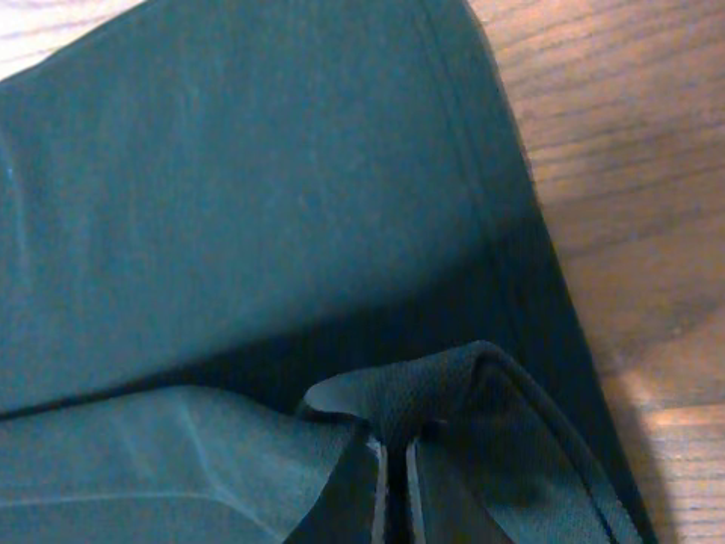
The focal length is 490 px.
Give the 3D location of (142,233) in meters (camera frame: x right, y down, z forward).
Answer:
(-0.095, -0.017, 0.219)

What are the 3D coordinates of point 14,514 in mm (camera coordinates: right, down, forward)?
(-157, 110, 231)

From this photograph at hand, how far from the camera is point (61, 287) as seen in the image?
235 mm

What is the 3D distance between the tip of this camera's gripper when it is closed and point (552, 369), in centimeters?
7.2

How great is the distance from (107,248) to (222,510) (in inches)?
4.85

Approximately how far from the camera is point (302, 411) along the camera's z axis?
0.586 ft

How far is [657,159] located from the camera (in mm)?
142

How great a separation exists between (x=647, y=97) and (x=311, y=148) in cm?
11.6

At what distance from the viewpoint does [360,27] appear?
18.5cm

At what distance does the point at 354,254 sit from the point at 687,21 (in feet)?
0.423

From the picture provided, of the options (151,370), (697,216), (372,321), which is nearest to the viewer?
(697,216)

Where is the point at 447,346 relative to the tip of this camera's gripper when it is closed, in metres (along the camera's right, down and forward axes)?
(0.022, -0.010, 0.065)

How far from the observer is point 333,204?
0.184 meters

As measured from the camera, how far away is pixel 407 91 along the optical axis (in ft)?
0.576

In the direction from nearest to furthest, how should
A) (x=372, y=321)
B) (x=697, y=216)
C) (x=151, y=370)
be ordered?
(x=697, y=216) → (x=372, y=321) → (x=151, y=370)

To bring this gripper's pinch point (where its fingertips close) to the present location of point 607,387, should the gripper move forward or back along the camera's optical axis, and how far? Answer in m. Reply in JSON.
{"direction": "forward", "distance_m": 0.047}

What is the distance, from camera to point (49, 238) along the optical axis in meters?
0.241

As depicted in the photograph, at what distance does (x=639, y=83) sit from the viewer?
146 mm

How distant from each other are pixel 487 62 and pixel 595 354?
103 millimetres

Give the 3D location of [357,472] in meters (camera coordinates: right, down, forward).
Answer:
(-0.001, 0.028, 0.068)

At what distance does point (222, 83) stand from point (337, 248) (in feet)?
0.298

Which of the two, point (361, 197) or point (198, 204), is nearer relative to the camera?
point (361, 197)

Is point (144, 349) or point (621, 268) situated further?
point (144, 349)

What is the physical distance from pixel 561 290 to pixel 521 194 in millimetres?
34

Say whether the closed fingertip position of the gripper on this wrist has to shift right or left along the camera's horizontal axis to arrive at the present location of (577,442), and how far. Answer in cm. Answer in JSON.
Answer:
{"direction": "right", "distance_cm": 5.7}

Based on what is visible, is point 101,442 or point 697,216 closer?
point 697,216

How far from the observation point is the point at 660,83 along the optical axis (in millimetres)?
143
